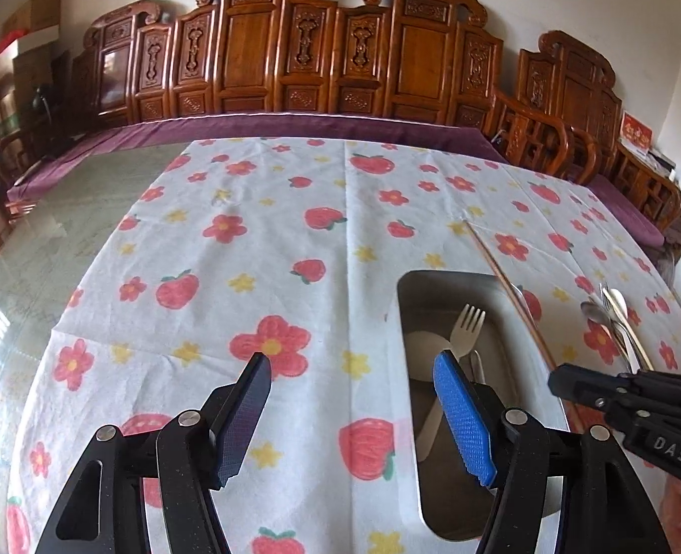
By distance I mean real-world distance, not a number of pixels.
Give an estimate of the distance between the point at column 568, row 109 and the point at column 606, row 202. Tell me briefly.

Best guess: 22.9 in.

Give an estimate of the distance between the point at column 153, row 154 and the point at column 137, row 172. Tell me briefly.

Best guess: 3.3 in.

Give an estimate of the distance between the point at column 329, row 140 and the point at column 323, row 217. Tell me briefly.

Best guess: 11.1 in.

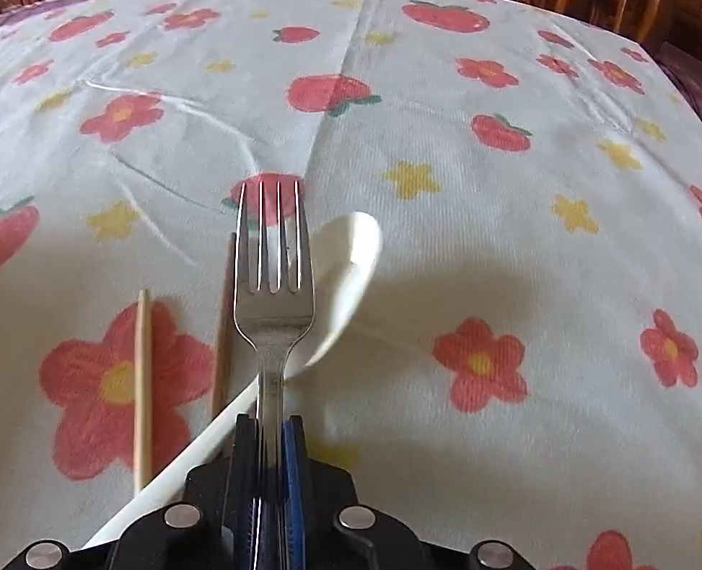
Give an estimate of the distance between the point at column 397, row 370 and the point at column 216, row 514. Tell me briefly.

Best guess: 3.2 in.

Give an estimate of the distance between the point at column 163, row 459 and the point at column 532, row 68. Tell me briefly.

Best guess: 13.4 in.

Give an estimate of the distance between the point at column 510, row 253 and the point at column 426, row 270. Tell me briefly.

Best guess: 1.6 in.

